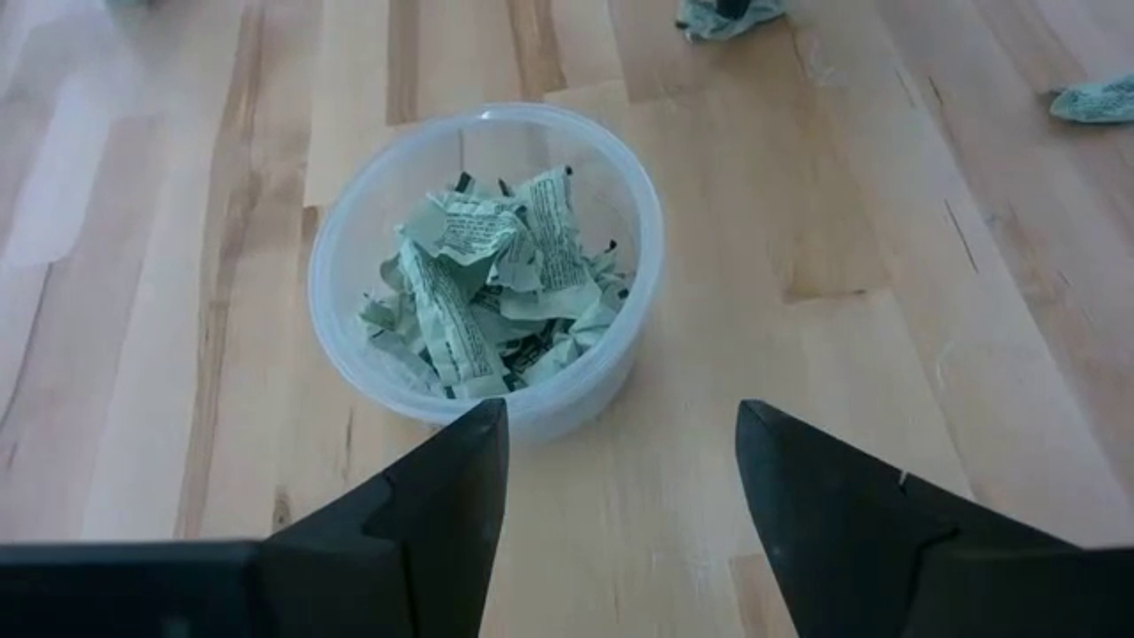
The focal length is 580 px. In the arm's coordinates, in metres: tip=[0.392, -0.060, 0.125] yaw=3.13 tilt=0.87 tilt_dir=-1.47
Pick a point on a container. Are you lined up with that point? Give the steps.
Container: pixel (505, 140)
Going straight down, the gripper lands at: (642, 531)
Offset right in the picture ≈ -0.037 m
Offset up in the picture ≈ 0.116 m
Picture right, in the arm's axes = (cos(yaw), sin(yaw)) = (cos(3.13), sin(3.13)) = (-1.000, 0.012)
Picture up, in the arm's axes = (-sin(yaw), cos(yaw)) = (-0.012, -1.000)
Move = offset right * picture right + offset up * picture up = -0.037 * (-1.000, 0.012) + 0.116 * (-0.012, -1.000) = (0.036, -0.116) m
Target = tip + move = (0.392, -0.060) + (0.036, -0.116) = (0.428, -0.176) m
Distance to move = sqrt(0.036^2 + (-0.116)^2) = 0.121 m
Lined up (within 0.02 m)? 0.121 >= 0.02, so no
